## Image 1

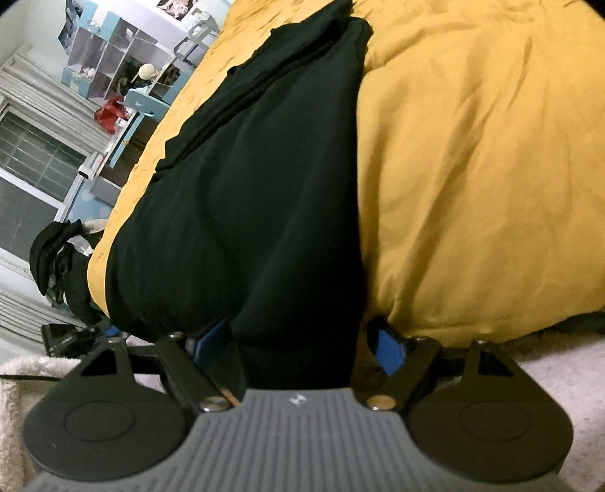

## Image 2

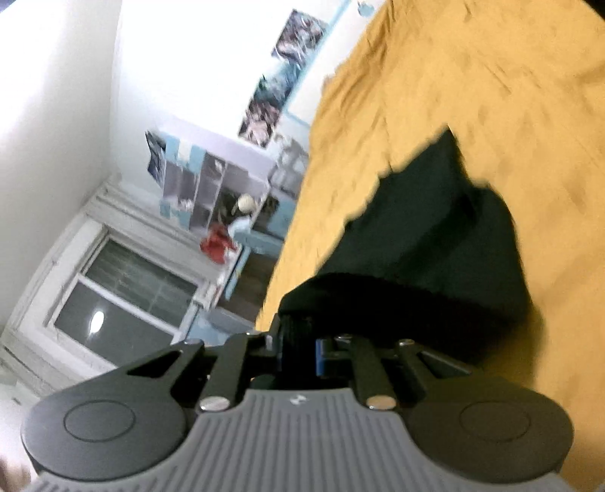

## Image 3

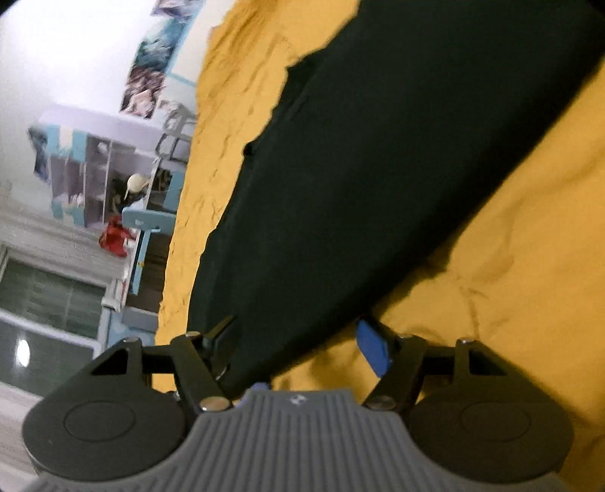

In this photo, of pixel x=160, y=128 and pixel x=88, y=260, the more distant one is pixel x=88, y=260.
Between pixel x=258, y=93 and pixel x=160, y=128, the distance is 182.3 centimetres.
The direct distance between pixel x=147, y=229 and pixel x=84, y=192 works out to 141.9 centimetres.
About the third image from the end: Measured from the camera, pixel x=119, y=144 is 201.8 centimetres away.
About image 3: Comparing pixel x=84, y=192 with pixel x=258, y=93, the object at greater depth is pixel x=84, y=192.
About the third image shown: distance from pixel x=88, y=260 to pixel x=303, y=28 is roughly 291.9 centimetres
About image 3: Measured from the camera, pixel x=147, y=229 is 140.7 centimetres away.
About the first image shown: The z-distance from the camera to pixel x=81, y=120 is 213.6 centimetres.
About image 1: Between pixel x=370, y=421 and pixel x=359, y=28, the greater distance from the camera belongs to pixel x=359, y=28.
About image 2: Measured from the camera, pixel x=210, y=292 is 290.1 centimetres away.
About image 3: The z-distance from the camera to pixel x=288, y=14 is 72.0 centimetres.
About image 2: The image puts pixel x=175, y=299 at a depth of 310.4 centimetres.
